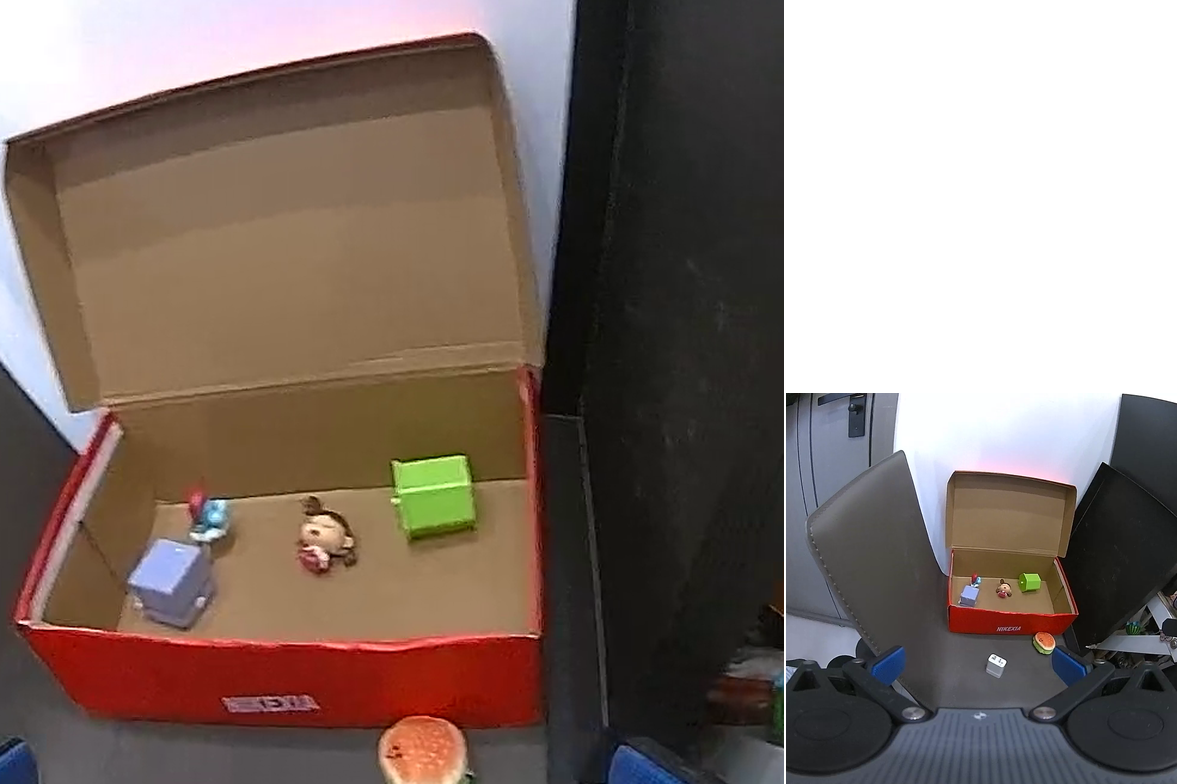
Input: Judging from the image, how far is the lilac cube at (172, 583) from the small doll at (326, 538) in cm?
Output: 10.9
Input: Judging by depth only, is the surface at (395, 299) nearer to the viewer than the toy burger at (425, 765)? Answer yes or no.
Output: no
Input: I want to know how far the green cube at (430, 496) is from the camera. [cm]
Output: 58.8
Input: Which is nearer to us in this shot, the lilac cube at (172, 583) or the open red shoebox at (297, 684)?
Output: open red shoebox
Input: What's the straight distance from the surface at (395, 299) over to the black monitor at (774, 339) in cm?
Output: 31.7
